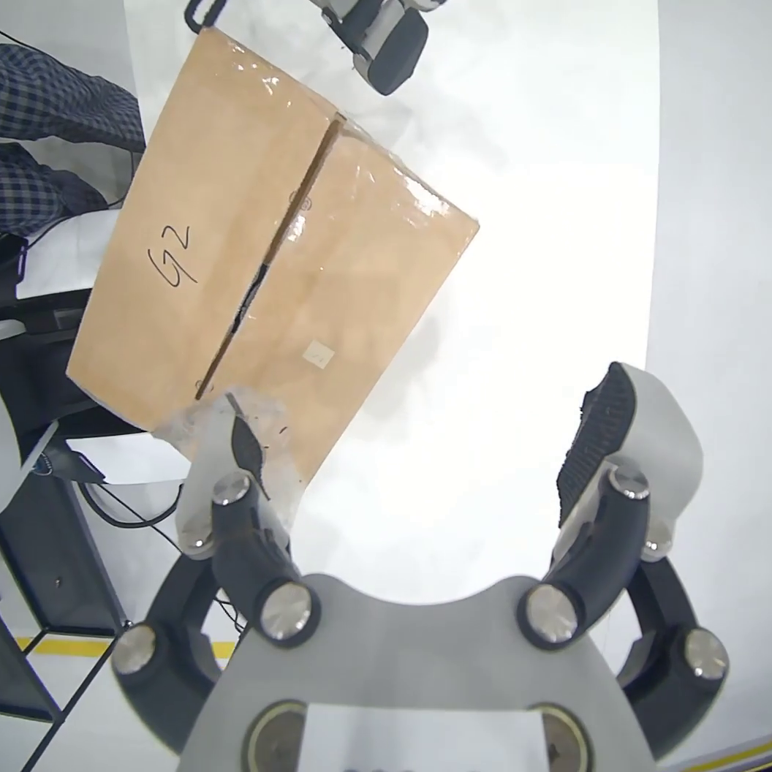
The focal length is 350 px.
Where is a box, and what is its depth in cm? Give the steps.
Location: (274, 256)
Edge pixels: (127, 195), (387, 365)
Apparent span = sqrt((387 - 127)^2 + (365 - 195)^2) = 311 px
Real span: about 23.4 cm
Distance from the camera = focal length * real span / apparent span = 350 * 23.4 / 311 = 26.3 cm
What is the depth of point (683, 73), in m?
0.92
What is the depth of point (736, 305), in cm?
110.0
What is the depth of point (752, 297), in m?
1.09
